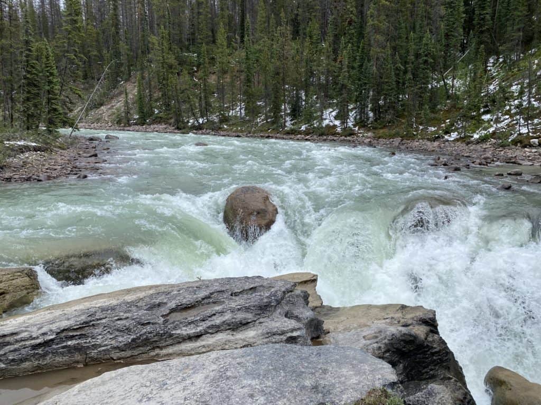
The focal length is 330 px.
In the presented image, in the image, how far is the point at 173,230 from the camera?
10852 mm

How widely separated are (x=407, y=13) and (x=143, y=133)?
1861 inches

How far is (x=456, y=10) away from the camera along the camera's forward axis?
159 feet

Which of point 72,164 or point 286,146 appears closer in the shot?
point 72,164

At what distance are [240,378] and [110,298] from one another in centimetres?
355

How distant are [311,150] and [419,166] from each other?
985 centimetres

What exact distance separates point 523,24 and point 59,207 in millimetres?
54211

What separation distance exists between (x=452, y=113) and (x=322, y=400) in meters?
42.2

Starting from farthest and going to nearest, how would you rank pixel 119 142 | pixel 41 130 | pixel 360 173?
pixel 119 142, pixel 41 130, pixel 360 173

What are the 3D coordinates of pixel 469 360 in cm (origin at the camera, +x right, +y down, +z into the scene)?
(430, 341, 711)

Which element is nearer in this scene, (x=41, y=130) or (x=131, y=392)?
(x=131, y=392)

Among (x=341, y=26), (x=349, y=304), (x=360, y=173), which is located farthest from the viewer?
(x=341, y=26)

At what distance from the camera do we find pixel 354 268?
1012 centimetres

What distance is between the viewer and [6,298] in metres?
6.62

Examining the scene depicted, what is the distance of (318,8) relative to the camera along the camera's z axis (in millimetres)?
69188

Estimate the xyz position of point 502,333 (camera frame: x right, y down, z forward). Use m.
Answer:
(5.33, 3.02, 7.59)

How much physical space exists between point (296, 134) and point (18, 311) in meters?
41.5

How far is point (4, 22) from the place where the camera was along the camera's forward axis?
1227 inches

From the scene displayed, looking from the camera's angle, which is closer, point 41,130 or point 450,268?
point 450,268

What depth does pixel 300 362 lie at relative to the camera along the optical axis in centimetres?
368

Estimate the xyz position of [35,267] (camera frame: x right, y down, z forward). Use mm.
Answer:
(-5757, 1596, 8062)

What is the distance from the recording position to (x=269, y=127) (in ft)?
169

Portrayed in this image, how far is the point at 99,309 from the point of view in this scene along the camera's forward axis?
5.20m
